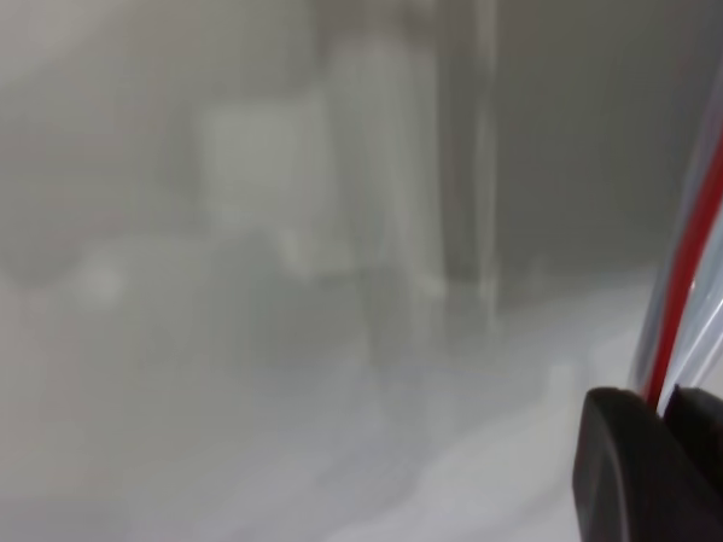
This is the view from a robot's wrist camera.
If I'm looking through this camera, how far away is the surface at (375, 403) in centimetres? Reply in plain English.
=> It's 16.6 cm away.
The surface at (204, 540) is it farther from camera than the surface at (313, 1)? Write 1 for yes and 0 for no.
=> 1
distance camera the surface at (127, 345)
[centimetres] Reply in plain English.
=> The camera is 13.6 cm from the surface at (127, 345).
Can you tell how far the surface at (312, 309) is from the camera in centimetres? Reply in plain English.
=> 15.2 cm from the camera.
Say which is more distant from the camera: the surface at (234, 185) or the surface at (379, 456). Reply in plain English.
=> Looks like the surface at (379, 456).
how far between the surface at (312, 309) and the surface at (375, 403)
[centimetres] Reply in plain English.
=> About 2.9 cm apart.
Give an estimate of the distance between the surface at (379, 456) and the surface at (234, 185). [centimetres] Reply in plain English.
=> Around 7.3 cm.
